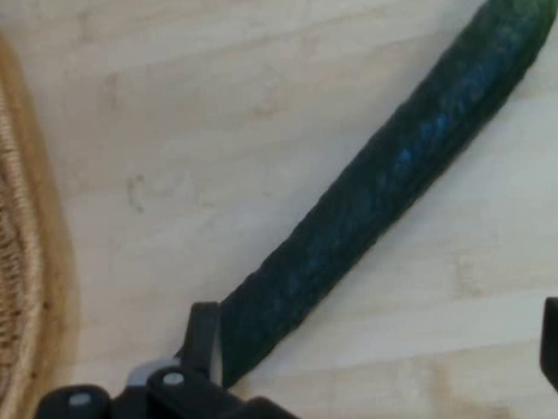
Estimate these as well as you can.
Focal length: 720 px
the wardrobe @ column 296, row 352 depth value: not found
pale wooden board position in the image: column 254, row 66
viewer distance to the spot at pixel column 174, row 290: 40.7 centimetres
